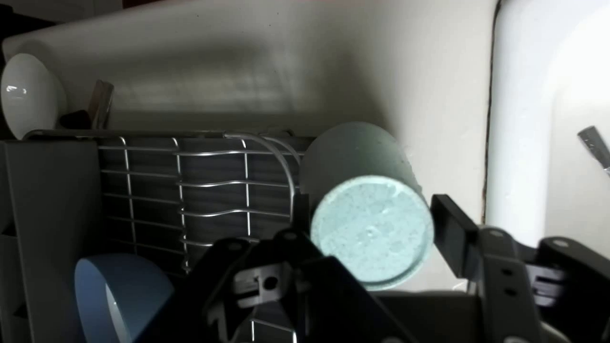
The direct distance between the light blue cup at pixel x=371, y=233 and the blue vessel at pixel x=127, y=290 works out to 27.7 cm.
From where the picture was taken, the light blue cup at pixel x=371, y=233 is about 15.7 cm away.
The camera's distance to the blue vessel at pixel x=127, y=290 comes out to 33.1 cm.
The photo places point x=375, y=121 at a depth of 34.3 cm.
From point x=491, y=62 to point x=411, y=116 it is 7.8 cm.
